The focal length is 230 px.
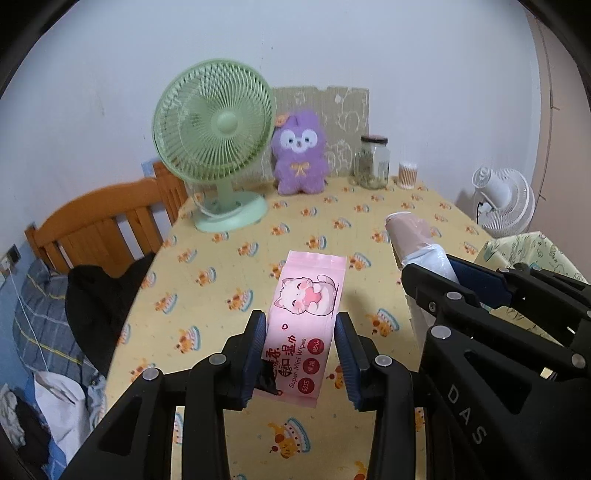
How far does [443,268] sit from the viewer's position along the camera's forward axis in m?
0.113

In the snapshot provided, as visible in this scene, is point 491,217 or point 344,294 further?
point 491,217

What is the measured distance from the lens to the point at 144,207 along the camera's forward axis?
576 mm

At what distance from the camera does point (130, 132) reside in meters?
0.445

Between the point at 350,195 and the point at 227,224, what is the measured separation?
300mm

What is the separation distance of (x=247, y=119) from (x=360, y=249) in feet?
0.926

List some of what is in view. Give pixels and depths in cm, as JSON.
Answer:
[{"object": "yellow tablecloth", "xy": [229, 281], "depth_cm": 32.1}]

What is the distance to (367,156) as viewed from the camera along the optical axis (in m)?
0.518

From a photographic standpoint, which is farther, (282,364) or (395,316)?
(395,316)

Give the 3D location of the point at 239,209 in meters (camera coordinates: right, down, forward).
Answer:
(-0.122, -0.102, 0.458)

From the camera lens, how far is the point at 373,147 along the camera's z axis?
0.499 meters

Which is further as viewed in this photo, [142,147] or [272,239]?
[142,147]

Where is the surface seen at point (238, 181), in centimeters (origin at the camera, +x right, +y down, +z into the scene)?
(-17.3, -22.0, 61.6)

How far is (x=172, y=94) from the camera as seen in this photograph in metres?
0.223

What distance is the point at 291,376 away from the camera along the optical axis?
0.339 ft

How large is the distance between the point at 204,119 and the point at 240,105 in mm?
62

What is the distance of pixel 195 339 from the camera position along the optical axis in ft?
0.791

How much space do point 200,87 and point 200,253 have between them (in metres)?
0.280
